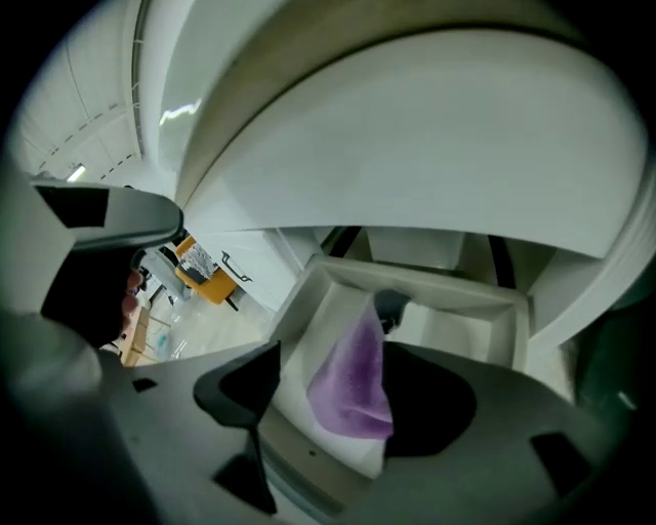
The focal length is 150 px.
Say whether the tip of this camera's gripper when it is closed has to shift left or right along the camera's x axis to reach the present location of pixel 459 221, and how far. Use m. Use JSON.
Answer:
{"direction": "right", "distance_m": 0.071}

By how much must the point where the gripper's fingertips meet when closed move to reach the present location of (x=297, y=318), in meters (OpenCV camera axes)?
(-0.036, 0.020, 0.092)

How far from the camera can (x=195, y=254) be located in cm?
77.0

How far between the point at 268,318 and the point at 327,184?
1013 mm

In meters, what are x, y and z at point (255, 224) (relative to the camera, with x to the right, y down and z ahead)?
(-0.087, -0.047, 0.167)

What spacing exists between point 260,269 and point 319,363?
0.684ft

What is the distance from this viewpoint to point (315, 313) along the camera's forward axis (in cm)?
22.5

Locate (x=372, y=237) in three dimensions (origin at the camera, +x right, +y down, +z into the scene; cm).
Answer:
(11.5, -7.2, 40.7)

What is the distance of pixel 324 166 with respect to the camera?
3.01 inches

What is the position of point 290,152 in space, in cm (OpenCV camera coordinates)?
(-2.3, -6.5, 7.7)

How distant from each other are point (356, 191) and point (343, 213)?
0.064ft

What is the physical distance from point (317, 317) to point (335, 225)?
158mm

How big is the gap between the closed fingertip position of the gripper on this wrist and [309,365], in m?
0.113

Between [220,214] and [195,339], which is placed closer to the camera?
[220,214]

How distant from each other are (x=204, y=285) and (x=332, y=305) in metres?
1.004

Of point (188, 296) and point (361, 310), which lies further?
point (188, 296)

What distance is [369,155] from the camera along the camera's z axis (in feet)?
0.201

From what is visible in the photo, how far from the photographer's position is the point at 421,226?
0.247 feet

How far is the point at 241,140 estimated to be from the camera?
0.083 m

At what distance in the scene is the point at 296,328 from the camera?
201mm

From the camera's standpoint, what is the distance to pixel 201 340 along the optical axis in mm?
976

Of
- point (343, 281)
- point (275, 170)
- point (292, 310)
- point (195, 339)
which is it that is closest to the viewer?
point (275, 170)

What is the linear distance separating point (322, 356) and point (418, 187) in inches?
8.01

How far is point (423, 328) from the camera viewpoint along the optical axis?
0.156 meters

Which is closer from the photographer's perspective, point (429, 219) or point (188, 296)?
point (429, 219)

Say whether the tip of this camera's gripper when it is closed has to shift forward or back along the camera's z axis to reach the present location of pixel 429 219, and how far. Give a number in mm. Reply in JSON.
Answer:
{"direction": "back", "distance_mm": 36}

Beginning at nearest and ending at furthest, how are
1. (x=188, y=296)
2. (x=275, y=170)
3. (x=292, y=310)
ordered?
1. (x=275, y=170)
2. (x=292, y=310)
3. (x=188, y=296)
